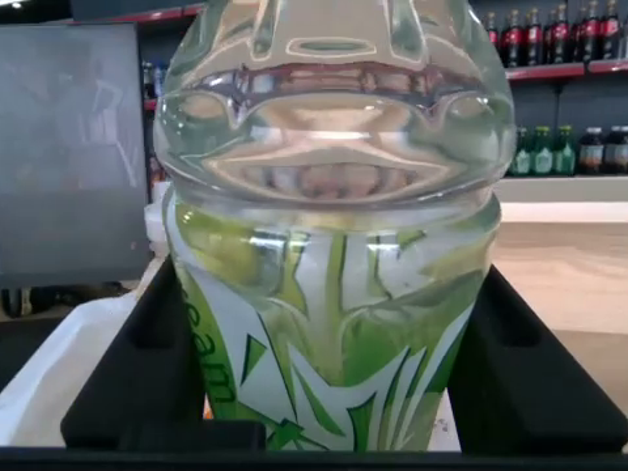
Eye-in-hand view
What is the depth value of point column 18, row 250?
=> 44.7 centimetres from the camera.
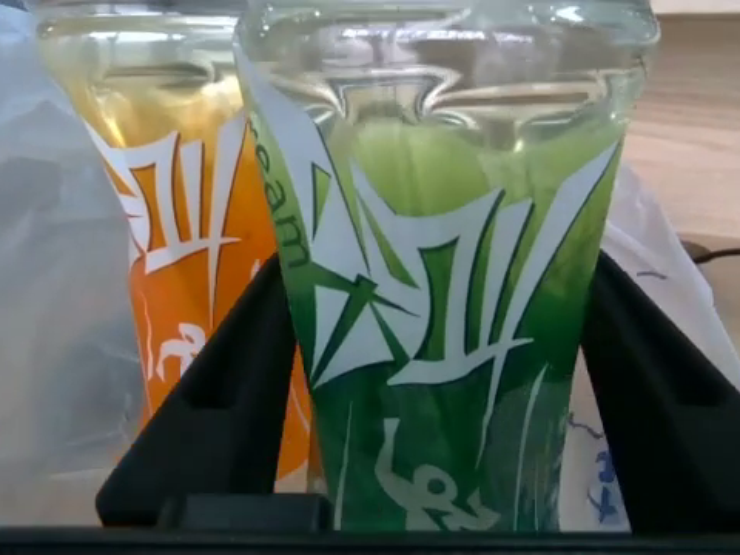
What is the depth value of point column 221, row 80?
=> 11.8 centimetres from the camera.
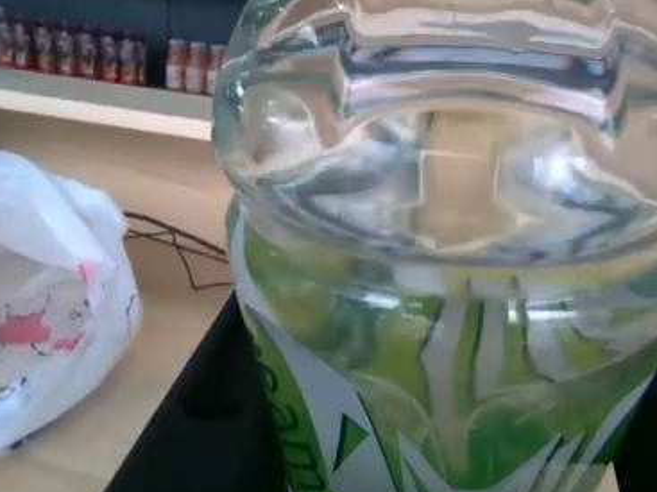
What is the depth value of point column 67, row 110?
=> 59.6 centimetres from the camera.
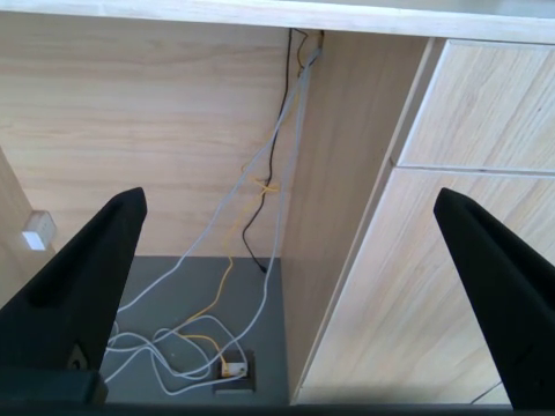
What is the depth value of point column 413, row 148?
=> 38.7 centimetres from the camera.
